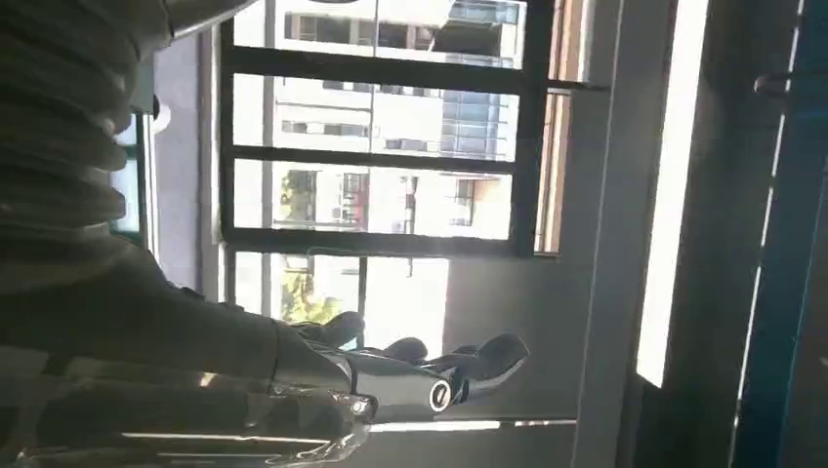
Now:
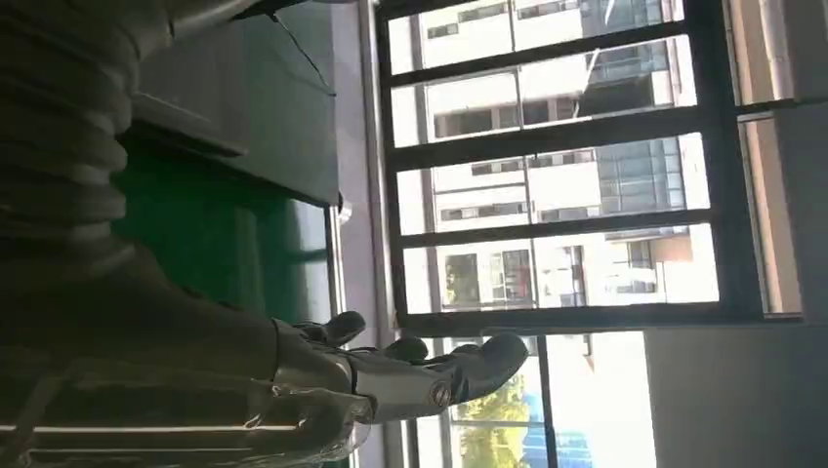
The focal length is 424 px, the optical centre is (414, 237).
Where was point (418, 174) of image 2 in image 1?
[259, 78]
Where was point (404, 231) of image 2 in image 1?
[237, 140]
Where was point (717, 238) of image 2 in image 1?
[515, 189]
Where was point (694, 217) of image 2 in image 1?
[504, 169]
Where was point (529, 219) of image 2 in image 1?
[370, 147]
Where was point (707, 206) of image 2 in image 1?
[513, 161]
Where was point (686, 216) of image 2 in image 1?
[500, 167]
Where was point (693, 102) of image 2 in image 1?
[519, 67]
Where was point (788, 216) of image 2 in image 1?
[566, 178]
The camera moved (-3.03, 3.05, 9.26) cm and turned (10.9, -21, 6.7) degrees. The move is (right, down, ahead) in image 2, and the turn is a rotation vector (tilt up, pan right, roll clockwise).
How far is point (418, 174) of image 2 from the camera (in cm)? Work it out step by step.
Match in image 1: (259, 78)
Lens distortion: small
Corrected for the turn = (259, 78) rotated by (-10.9, 21, -6.7) degrees = (413, 181)
Parallax in y = 181 - 174 = 7 px, too small to triangulate
Estimated depth ≈ 276.7 cm
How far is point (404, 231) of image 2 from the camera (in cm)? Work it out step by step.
Match in image 1: (237, 140)
Lens distortion: small
Corrected for the turn = (237, 140) rotated by (-10.9, 21, -6.7) degrees = (399, 238)
Parallax in y = 238 - 231 = 7 px, too small to triangulate
Estimated depth ≈ 277.7 cm
